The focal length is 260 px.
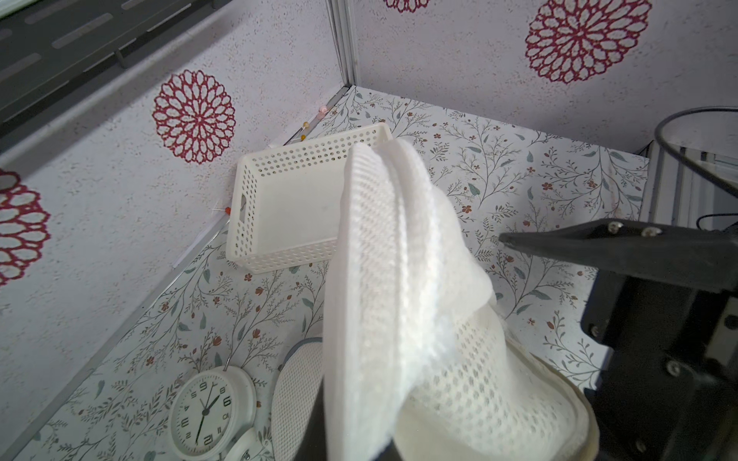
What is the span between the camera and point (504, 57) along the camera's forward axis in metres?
0.561

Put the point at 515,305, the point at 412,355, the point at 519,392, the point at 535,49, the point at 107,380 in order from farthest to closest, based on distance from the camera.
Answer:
the point at 535,49, the point at 107,380, the point at 515,305, the point at 519,392, the point at 412,355

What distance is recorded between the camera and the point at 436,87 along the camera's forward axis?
697 millimetres

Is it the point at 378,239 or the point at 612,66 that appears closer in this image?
the point at 378,239

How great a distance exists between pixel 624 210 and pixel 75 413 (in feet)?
3.309

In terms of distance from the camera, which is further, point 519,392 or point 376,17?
point 376,17

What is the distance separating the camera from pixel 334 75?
2.547ft

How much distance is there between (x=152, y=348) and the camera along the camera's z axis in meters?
0.469

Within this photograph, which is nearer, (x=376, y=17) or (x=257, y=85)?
(x=257, y=85)

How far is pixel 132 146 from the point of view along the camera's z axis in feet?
1.470

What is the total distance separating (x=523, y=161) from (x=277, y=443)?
663 millimetres

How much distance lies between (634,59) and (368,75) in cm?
58.6

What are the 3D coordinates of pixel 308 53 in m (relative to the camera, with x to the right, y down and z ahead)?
(-0.111, -0.426, 0.670)

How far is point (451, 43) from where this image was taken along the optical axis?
0.600 m

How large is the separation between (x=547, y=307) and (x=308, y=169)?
1.739 ft

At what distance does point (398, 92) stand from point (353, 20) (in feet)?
0.694

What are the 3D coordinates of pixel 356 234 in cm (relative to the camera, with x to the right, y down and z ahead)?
(0.1, 0.2, 7.0)

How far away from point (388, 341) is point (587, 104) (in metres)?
0.731

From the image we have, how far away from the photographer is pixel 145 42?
0.328m

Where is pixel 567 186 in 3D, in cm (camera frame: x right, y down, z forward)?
(42.5, -7.7, 50.6)

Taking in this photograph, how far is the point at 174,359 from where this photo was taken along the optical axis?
0.454 m

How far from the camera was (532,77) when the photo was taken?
557 millimetres

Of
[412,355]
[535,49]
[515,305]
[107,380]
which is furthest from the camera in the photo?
[535,49]
